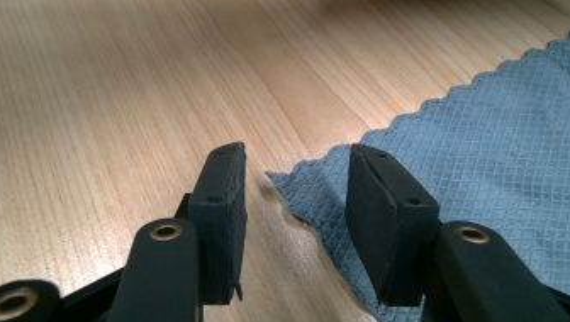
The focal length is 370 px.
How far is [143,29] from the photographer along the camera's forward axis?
0.15 m

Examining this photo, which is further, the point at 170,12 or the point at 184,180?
the point at 170,12

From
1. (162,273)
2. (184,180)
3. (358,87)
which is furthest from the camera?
(358,87)

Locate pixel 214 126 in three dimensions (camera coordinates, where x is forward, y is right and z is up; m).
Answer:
(0.127, -0.025, 0.012)

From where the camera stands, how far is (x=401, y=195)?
73mm

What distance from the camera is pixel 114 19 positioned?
0.15m

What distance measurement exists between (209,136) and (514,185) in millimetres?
101

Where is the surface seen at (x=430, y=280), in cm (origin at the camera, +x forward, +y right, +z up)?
(6.9, 2.7, -2.2)

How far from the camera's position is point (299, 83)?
0.14m

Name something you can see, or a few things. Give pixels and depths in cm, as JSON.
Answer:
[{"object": "cloth", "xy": [519, 129], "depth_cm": 13.4}]

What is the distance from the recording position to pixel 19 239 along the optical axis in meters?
0.10

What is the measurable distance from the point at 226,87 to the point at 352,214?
0.07 meters

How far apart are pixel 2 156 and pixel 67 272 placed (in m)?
0.05

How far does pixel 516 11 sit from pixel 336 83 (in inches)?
3.78

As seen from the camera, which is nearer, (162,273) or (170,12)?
(162,273)

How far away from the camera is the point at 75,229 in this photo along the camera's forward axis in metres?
0.10

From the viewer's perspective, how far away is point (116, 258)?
102mm

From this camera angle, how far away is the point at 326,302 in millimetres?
99
